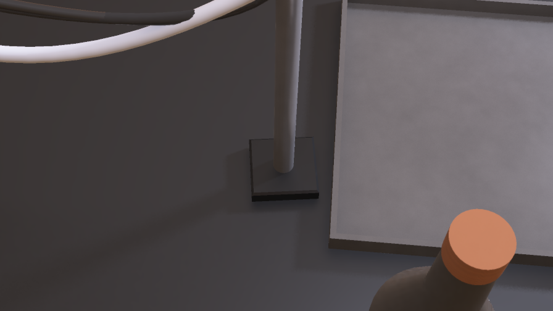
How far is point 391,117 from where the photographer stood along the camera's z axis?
73.6 centimetres

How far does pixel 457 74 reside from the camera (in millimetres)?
766

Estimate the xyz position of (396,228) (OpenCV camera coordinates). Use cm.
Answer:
(10.7, 6.5, 67.1)

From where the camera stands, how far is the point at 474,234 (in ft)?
1.105

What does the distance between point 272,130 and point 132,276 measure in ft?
0.636

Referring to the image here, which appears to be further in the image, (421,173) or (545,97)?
(545,97)

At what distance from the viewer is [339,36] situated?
0.794m

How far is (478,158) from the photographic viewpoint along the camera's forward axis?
2.335ft

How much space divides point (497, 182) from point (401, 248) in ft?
0.394

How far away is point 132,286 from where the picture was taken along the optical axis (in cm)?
64.2

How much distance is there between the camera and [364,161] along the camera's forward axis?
2.323 feet

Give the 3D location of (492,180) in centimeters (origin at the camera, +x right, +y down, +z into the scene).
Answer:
(20.0, 2.3, 69.9)

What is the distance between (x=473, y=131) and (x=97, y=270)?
14.69 inches

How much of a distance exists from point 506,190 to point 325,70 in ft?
0.704

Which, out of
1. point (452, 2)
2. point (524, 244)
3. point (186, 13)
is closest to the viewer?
point (186, 13)

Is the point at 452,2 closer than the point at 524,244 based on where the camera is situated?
No

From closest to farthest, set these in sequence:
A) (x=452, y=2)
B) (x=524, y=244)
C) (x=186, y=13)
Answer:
(x=186, y=13)
(x=524, y=244)
(x=452, y=2)

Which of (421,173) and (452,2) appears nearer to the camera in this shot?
(421,173)

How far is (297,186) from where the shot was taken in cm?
67.9

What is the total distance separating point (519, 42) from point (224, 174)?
0.344 m

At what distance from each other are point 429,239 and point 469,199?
0.057 meters

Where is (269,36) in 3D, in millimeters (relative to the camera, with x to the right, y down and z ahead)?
(-7, -125, 794)

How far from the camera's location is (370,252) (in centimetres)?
66.1
